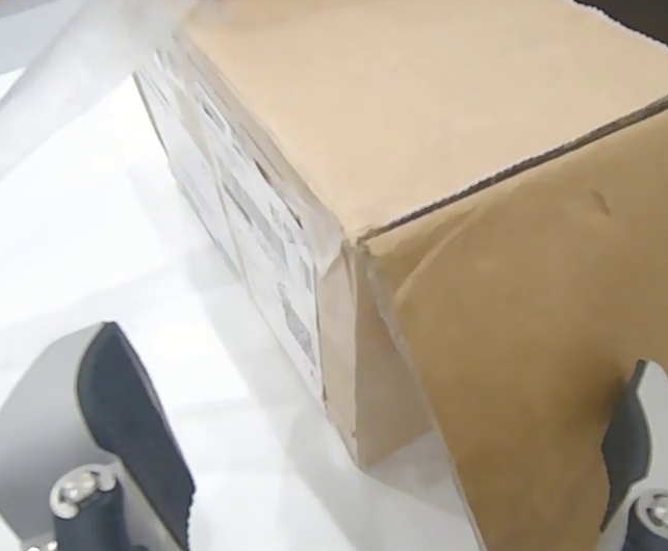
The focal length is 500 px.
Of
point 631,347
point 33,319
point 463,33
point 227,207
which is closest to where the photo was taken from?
point 631,347

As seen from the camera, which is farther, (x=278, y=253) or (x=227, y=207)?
(x=227, y=207)

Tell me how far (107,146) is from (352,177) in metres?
0.319

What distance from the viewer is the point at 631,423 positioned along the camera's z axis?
0.097 m

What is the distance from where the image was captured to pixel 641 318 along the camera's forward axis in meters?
0.118

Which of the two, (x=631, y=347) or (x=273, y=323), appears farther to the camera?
(x=273, y=323)

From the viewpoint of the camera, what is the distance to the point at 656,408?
0.096m

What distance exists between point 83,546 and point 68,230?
0.298 meters

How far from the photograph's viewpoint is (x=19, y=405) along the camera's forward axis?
8.9 centimetres

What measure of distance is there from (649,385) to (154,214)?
0.304 meters

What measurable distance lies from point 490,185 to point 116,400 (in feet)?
0.290

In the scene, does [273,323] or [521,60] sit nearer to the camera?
[521,60]

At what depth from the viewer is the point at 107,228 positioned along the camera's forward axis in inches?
13.00

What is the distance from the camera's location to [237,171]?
171mm

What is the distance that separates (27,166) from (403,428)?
0.321 m

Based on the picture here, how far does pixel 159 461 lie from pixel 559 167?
0.106m

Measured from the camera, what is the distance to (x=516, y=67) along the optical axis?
134 millimetres

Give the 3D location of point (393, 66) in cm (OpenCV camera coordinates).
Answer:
(1.6, -5.4, 13.6)

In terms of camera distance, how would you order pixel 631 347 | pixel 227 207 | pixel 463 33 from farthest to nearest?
pixel 227 207 → pixel 463 33 → pixel 631 347

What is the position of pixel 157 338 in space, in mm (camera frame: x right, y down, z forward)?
(-97, 35, 280)

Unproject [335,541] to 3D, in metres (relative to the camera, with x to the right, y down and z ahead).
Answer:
(0.000, 0.119, 0.211)

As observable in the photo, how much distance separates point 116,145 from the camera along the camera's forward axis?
1.239ft

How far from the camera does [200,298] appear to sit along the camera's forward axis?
0.294 m
